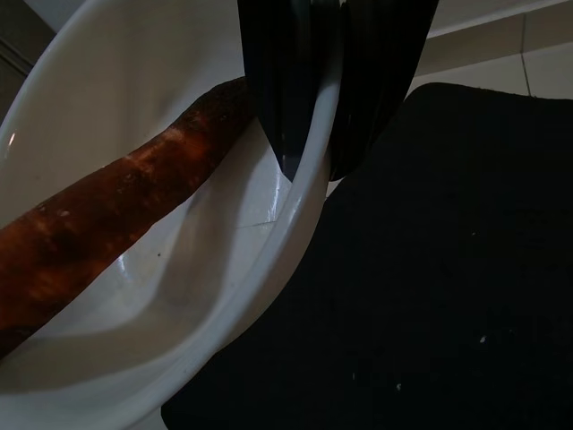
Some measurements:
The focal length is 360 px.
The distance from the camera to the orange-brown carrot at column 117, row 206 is 108 mm.
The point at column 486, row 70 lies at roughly 814 mm from the camera.
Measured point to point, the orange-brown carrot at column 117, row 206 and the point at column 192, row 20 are 82 mm apart.
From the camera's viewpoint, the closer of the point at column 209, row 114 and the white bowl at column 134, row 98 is the point at column 209, row 114.
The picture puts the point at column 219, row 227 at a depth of 133 mm.
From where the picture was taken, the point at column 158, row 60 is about 156 mm away.
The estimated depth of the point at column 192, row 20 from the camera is 142 mm.
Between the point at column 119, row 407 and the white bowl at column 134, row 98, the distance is 130 mm.
